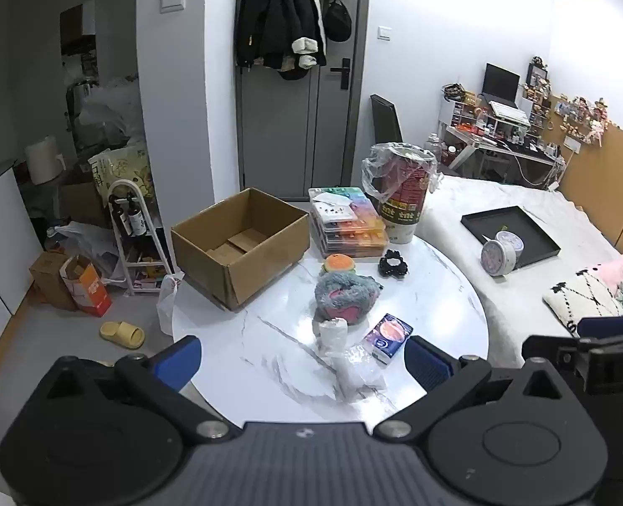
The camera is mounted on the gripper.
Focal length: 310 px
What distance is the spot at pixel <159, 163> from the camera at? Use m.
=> Approximately 1.036 m.
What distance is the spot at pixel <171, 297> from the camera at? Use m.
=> Approximately 1.070 m.
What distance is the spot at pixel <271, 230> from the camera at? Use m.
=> Approximately 0.632 m.
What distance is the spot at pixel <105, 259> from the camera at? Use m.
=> Approximately 1.264 m.
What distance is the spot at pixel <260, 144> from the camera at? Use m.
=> Approximately 1.963 m.
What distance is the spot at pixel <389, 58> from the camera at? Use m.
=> Approximately 1.656 m.
